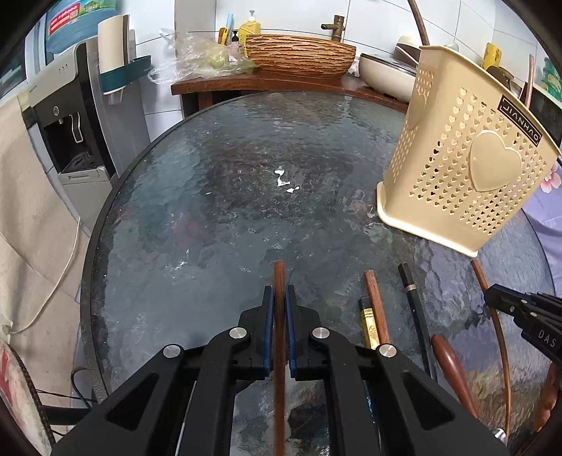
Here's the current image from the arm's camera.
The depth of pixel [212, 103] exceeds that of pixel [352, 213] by 386 mm.
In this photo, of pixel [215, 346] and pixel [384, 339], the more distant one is pixel [384, 339].
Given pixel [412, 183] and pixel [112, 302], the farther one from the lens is pixel [412, 183].
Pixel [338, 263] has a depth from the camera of 152 mm.
